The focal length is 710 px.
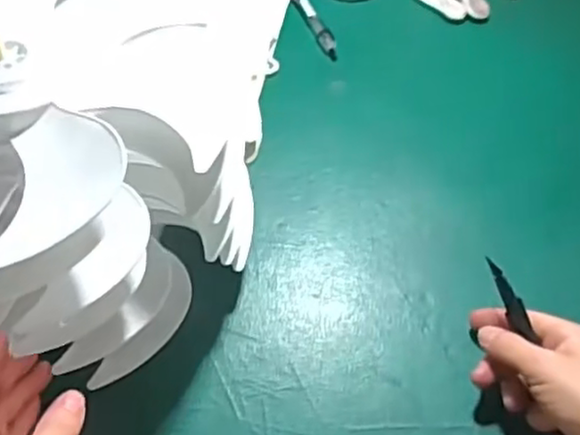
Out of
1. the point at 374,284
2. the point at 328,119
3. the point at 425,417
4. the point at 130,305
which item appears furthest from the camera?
the point at 328,119

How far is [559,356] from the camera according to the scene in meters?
0.418

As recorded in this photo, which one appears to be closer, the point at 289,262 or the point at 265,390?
the point at 265,390

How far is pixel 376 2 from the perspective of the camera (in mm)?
694

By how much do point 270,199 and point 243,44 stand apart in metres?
0.158

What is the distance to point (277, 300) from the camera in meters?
0.515

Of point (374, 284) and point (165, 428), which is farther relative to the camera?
point (374, 284)

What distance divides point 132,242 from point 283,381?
0.504ft

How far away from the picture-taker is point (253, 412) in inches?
18.40

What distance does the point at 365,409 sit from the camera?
471 mm

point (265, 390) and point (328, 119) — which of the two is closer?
point (265, 390)

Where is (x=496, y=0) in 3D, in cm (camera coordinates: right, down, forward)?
(20.1, -21.2, 69.4)

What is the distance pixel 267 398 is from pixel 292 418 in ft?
0.070

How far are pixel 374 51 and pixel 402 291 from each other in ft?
0.832

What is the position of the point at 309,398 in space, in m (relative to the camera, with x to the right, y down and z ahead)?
(0.013, 0.120, 0.474)

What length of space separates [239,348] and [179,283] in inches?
2.78

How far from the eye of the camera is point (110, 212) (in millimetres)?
394

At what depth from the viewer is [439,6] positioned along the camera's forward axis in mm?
687

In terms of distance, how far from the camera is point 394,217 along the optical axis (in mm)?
561

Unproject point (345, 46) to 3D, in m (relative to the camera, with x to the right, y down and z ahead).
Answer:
(0.052, -0.160, 0.662)

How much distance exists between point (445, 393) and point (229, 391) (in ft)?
0.472

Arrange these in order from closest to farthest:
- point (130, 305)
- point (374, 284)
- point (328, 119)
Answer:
point (130, 305) → point (374, 284) → point (328, 119)

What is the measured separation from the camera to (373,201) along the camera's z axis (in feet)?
1.867
